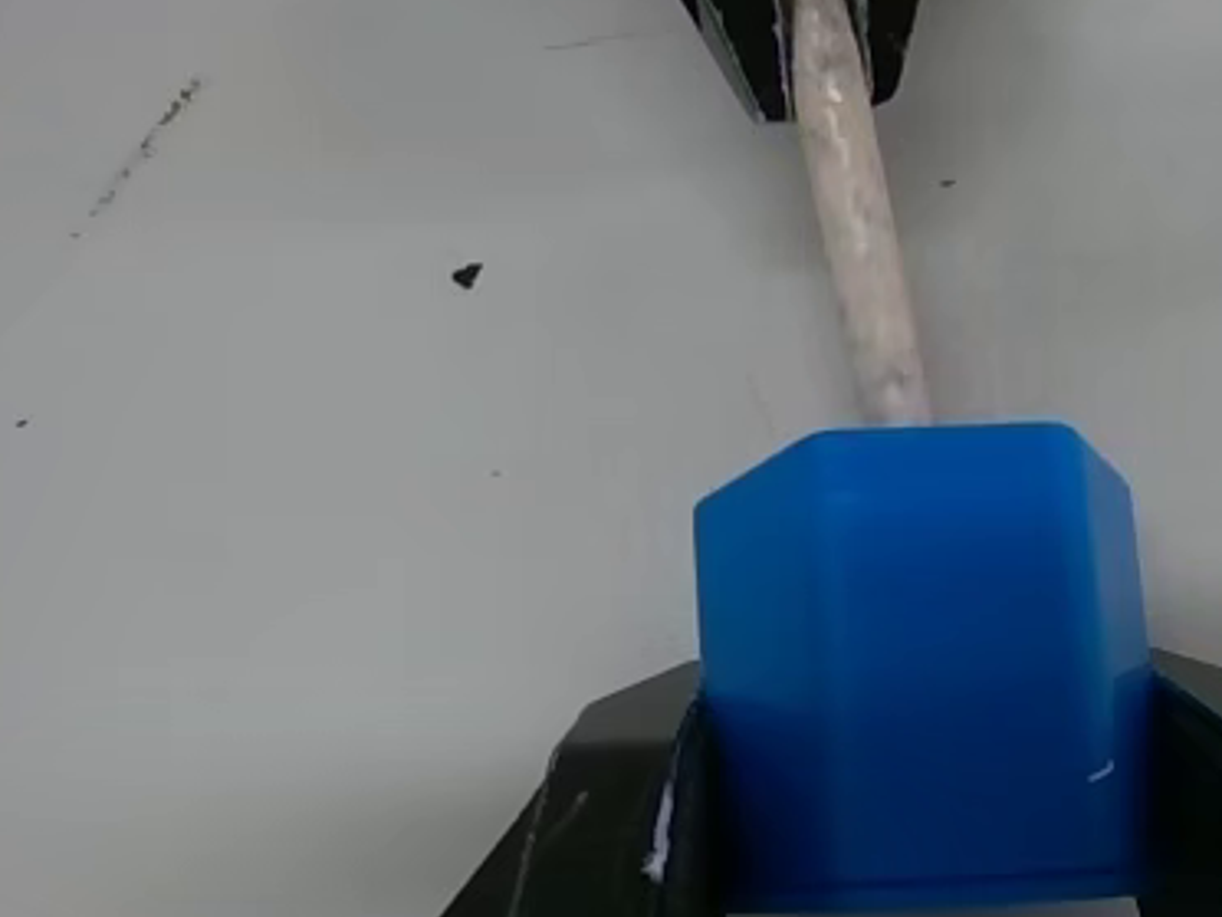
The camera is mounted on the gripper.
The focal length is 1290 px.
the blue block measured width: 1 in
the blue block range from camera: 3 in
